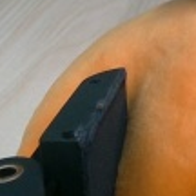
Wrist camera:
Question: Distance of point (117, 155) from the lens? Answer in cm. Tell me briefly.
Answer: Depth: 8.7 centimetres.

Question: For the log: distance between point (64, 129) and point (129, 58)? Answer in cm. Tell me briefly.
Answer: Estimated: 3.4 centimetres.

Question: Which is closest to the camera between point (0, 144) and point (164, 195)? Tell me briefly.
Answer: Point (164, 195), by the look of it.

